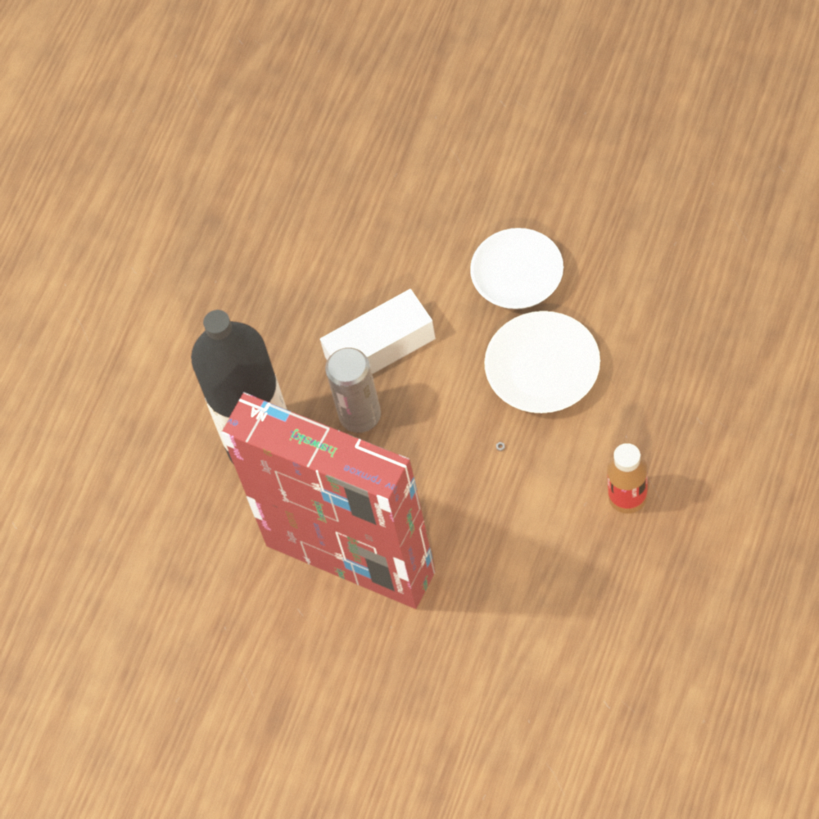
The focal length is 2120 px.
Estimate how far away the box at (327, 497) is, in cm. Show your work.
Real size ≈ 25.3 cm
Endpoints: (231, 457), (428, 540)
Apparent size = √((428 − 231)² + (540 − 457)²) = 214 px
Depth = focal length × real size / apparent size = 2120 × 25.3 / 214 = 250.6 cm
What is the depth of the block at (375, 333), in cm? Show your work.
Real size ≈ 6.8 cm
Endpoints: (365, 314), (391, 362)
Apparent size = √((391 − 365)² + (362 − 314)²) = 55 px
Depth = focal length × real size / apparent size = 2120 × 6.8 / 55 = 262.1 cm
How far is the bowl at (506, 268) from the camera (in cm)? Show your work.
Real size ≈ 11.6 cm
Endpoints: (471, 268), (562, 268)
Apparent size = 562 − 471 = 91 px
Depth = focal length × real size / apparent size = 2120 × 11.6 / 91 = 270.2 cm
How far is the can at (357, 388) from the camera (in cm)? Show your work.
Real size ≈ 5.1 cm
Endpoints: (332, 395), (373, 384)
Apparent size = √((373 − 332)² + (395 − 384)²) = 42 px
Depth = focal length × real size / apparent size = 2120 × 5.1 / 42 = 257.4 cm
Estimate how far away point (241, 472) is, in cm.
238.9
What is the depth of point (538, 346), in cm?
266.9
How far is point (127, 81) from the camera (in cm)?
292.6
